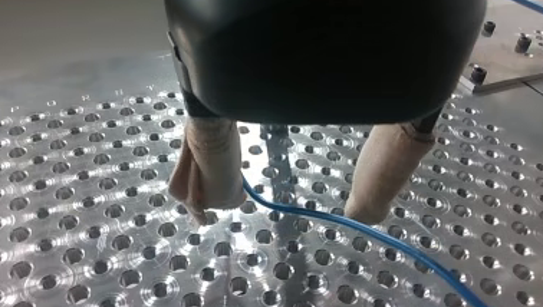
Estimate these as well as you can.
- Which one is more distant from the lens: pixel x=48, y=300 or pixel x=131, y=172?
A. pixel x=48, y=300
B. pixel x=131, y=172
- B.
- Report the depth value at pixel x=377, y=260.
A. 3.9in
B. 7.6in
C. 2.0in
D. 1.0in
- B.
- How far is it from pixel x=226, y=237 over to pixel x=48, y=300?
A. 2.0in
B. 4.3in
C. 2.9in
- C.
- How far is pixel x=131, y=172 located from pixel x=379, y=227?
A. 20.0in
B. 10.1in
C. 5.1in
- C.
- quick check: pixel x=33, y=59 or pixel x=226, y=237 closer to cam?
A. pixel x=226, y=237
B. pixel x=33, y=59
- A.
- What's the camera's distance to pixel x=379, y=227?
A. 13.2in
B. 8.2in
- B.
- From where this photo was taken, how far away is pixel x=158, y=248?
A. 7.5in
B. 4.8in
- A.
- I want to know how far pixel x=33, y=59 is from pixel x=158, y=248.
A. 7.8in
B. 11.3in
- A.
